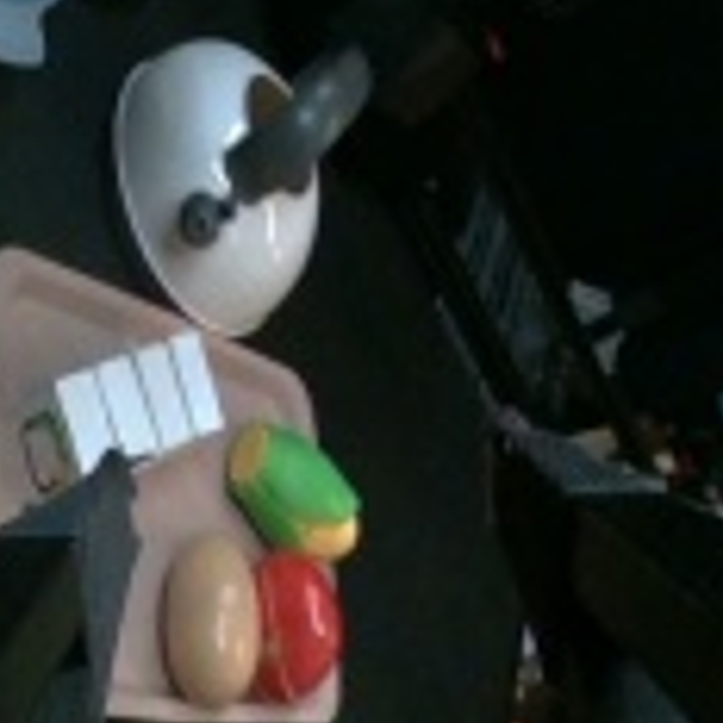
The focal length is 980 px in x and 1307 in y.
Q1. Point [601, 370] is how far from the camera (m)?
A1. around 0.918 meters

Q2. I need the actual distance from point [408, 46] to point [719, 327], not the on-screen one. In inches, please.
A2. around 15.4 inches

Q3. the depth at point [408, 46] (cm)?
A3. around 65.7 centimeters

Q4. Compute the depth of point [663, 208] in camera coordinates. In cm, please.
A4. around 87.0 centimeters

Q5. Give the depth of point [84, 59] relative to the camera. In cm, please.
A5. around 49.5 centimeters

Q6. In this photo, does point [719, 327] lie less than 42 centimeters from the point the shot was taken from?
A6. no

